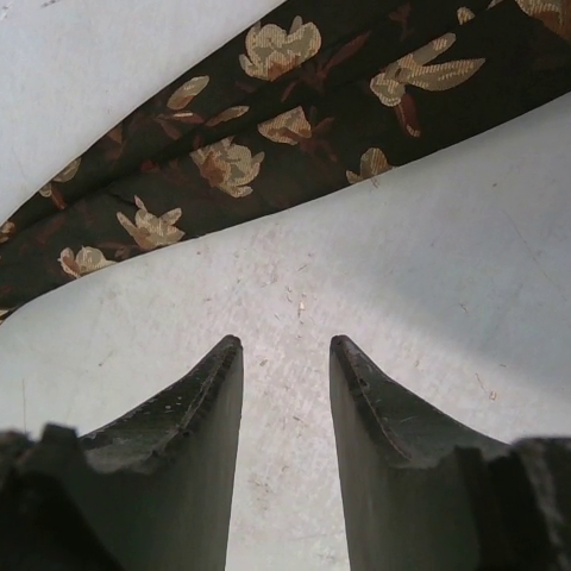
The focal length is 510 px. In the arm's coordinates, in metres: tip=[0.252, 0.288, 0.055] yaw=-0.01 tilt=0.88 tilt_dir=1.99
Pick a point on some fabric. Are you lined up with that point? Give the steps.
Fabric: at (357, 83)
Spot straight below the gripper: (343, 321)
Error right in the image ≈ 0.010 m
Error up in the image ≈ 0.081 m
Image right, in the arm's axes = (cos(yaw), sin(yaw)) = (cos(-0.01), sin(-0.01)) = (1.000, -0.010)
Image up, in the arm's axes = (-sin(yaw), cos(yaw)) = (0.010, 1.000)
Move = error right · image right + error up · image up = 0.010 · (1.000, -0.010) + 0.081 · (0.010, 1.000) = (0.011, 0.081) m
Target = tip + move = (0.252, 0.288) + (0.011, 0.081) = (0.263, 0.369) m
Distance to move = √(0.011² + 0.081²) = 0.082 m
Lined up (within 0.02 m)? 0.082 ≥ 0.02, so no
